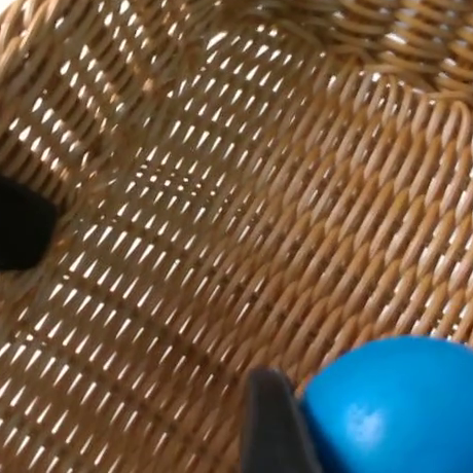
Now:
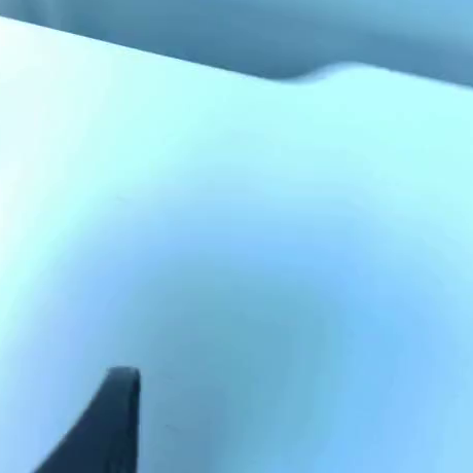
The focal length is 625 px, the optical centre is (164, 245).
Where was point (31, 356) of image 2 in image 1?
out of view
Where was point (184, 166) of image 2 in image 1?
out of view
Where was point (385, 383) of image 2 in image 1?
out of view
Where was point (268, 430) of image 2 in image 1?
out of view
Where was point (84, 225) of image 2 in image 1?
out of view
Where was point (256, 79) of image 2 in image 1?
out of view
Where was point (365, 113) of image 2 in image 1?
out of view
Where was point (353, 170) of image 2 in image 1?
out of view
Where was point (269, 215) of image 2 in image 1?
out of view
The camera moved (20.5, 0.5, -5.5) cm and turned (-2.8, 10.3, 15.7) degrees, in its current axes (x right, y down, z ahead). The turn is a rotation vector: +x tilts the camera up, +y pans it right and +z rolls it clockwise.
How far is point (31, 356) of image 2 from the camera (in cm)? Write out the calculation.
In image 1: out of view, so can't triangulate
Depth by eye ≈ 39.0 cm
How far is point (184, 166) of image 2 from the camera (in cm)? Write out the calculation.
In image 1: out of view, so can't triangulate
Depth by eye ≈ 43.2 cm
